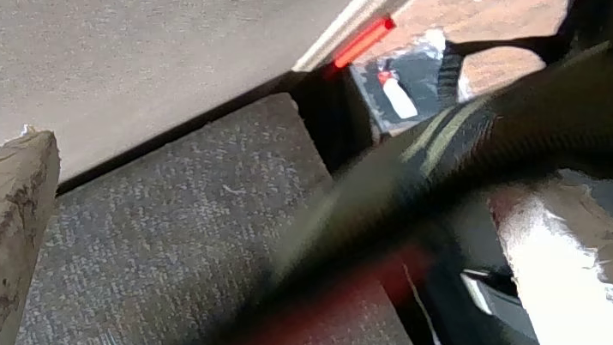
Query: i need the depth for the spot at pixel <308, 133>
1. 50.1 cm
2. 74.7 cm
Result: 2.
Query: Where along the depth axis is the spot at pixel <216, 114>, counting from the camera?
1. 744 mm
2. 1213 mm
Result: 1.
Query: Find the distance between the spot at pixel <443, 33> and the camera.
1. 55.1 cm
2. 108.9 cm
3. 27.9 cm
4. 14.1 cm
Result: 1.
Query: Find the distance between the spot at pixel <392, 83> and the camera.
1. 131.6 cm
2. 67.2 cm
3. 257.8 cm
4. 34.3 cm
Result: 2.
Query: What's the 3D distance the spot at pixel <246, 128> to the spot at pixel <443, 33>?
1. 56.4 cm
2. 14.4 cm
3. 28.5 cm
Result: 3.
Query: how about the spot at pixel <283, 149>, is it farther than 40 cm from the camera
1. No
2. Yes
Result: 2.
